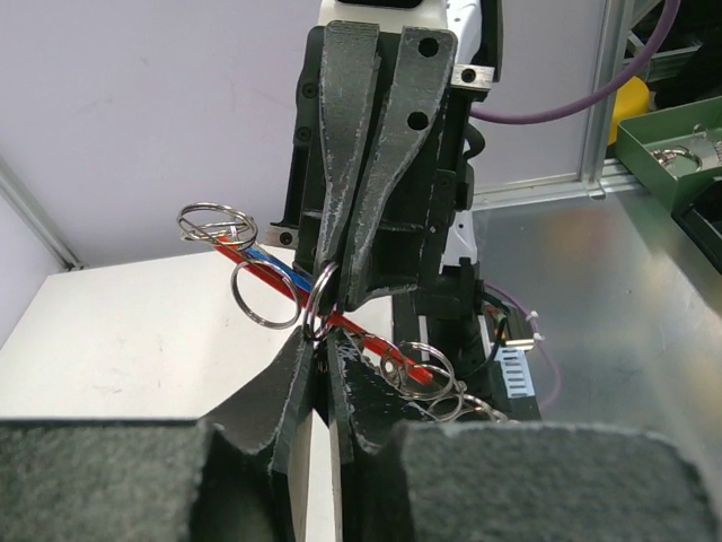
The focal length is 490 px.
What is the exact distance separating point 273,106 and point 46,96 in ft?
1.207

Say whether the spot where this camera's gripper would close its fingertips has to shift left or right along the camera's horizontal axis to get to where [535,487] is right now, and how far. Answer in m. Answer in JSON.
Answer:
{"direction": "right", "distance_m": 0.023}

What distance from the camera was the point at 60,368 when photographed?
755 mm

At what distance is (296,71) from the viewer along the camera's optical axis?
2.323 ft

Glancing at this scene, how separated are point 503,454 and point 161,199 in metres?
0.941

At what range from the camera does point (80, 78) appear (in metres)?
0.725

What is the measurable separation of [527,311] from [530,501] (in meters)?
0.676

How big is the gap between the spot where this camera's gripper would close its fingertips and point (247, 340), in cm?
60.4

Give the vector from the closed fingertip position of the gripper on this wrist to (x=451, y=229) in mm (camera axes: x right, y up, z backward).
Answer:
(109, 64, -393)

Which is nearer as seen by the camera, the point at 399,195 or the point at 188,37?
the point at 399,195

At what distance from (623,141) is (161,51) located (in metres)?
0.731

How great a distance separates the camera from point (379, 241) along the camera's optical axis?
19.2 cm

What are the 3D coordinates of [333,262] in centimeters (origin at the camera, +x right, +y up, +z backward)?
(-0.8, 0.2, -14.0)

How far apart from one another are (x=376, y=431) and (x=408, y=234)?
12.8 centimetres

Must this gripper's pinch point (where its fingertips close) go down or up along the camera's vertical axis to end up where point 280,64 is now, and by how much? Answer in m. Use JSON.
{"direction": "up", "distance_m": 0.317}

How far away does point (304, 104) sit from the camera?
200mm

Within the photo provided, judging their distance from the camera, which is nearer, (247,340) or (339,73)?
(339,73)

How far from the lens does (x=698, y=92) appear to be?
6.937 ft

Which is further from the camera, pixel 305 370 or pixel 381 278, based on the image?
pixel 381 278

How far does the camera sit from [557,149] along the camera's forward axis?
2.602ft

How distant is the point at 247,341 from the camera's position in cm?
72.3

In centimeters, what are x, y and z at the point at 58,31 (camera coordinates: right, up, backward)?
(-43.8, 34.6, -67.6)

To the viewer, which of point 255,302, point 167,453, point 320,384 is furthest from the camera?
point 255,302

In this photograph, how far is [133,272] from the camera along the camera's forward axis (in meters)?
0.894

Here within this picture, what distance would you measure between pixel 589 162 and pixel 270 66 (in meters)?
0.515

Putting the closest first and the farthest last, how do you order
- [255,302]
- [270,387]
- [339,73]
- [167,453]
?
[167,453], [270,387], [339,73], [255,302]

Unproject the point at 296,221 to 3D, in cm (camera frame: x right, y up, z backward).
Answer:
(-2.9, 2.2, -21.9)
